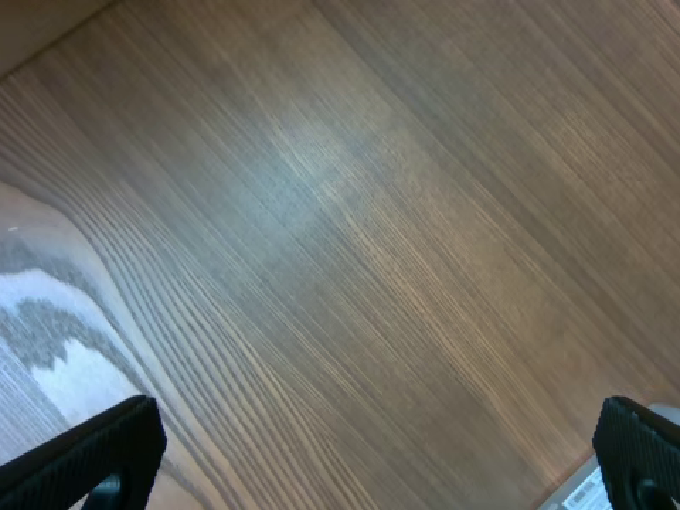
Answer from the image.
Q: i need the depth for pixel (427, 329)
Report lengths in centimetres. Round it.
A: 39 centimetres
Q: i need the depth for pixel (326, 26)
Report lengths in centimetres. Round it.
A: 41 centimetres
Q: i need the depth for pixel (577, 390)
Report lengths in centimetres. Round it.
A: 38 centimetres
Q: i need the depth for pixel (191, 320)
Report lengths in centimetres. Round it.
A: 39 centimetres
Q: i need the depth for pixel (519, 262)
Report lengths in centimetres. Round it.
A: 39 centimetres
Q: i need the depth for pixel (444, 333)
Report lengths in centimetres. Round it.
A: 39 centimetres
